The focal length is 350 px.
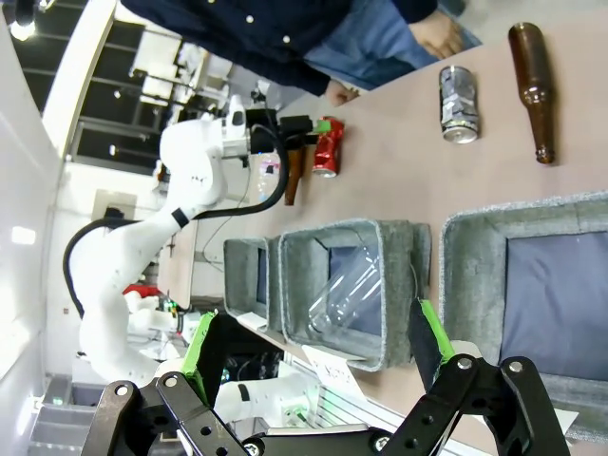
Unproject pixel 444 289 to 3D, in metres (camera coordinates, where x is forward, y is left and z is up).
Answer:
(0.329, -0.150, -0.052)

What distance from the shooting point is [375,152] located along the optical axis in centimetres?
59.6

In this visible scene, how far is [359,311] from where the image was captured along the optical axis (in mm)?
567

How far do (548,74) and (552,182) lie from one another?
0.404 ft

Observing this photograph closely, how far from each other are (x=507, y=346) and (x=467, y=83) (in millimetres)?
321

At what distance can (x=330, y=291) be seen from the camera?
638 millimetres

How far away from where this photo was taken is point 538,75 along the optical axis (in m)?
0.278

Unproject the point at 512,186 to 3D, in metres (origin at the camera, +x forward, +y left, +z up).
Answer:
(0.345, -0.249, 0.060)

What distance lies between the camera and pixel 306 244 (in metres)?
0.655

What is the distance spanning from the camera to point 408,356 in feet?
1.454

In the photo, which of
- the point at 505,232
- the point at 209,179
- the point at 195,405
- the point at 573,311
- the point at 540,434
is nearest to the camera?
the point at 540,434

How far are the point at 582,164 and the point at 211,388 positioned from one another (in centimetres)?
37.3

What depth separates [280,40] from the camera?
1.911 feet

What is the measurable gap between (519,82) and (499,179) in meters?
0.120

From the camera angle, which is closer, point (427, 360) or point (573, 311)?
point (427, 360)

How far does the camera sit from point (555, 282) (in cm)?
27.3

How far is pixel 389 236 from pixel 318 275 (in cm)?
26.9

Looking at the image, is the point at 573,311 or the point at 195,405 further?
the point at 573,311

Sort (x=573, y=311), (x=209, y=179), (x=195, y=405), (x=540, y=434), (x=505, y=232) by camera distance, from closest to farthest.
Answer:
(x=540, y=434) → (x=195, y=405) → (x=573, y=311) → (x=505, y=232) → (x=209, y=179)

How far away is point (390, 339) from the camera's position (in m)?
0.415

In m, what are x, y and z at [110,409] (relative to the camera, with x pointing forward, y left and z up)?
(0.083, 0.055, -0.051)

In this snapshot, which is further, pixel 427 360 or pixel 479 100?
pixel 479 100

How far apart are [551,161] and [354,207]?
385mm
